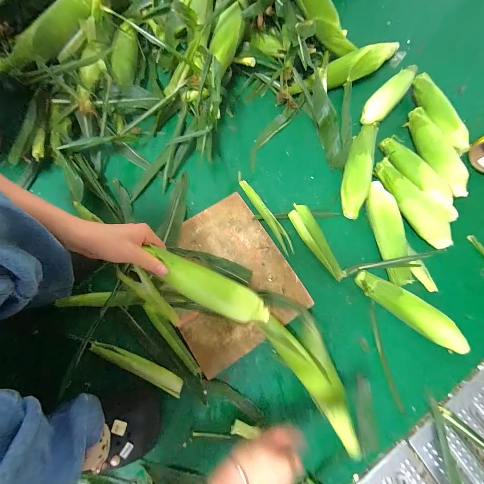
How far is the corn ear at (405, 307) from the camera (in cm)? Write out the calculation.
Opposite edges: (356, 274), (470, 350)
True size ≈ 27.6 cm
Size in the image = sqrt((470 - 356)^2 + (350 - 274)^2) = 137 px
Focal length ≈ 240 px
Depth = focal length * true size / size in the image = 240 * 27.6 / 137 = 48.4 cm
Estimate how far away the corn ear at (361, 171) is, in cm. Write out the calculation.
Opposite edges: (366, 124), (349, 219)
True size ≈ 22.1 cm
Size in the image = sqrt((366 - 349)^2 + (219 - 124)^2) = 97 px
Depth = focal length * true size / size in the image = 240 * 22.1 / 97 = 54.7 cm
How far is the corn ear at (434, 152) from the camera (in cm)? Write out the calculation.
Opposite edges: (408, 115), (468, 192)
True size ≈ 23.1 cm
Size in the image = sqrt((468 - 408)^2 + (192 - 115)^2) = 98 px
Depth = focal length * true size / size in the image = 240 * 23.1 / 98 = 56.6 cm
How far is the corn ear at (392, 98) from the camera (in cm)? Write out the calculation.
Opposite edges: (417, 66), (360, 123)
True size ≈ 20.2 cm
Size in the image = sqrt((417 - 360)^2 + (123 - 66)^2) = 81 px
Depth = focal length * true size / size in the image = 240 * 20.2 / 81 = 59.9 cm
